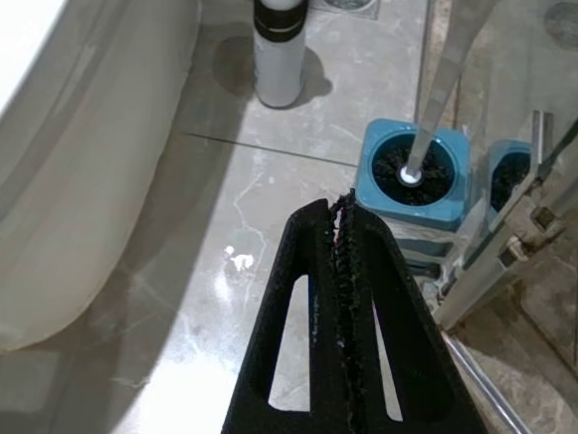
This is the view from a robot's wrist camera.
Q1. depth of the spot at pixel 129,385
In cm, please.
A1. 67.9 cm.

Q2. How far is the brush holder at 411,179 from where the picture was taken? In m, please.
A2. About 0.610 m.

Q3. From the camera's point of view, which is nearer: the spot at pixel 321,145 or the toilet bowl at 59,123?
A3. Pretty sure it's the toilet bowl at 59,123.

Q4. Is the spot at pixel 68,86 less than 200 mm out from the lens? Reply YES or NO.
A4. NO

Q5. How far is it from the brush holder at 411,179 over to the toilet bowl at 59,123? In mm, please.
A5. 325 mm or so.

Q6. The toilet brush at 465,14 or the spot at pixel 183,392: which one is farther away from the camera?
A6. I'd go with the spot at pixel 183,392.

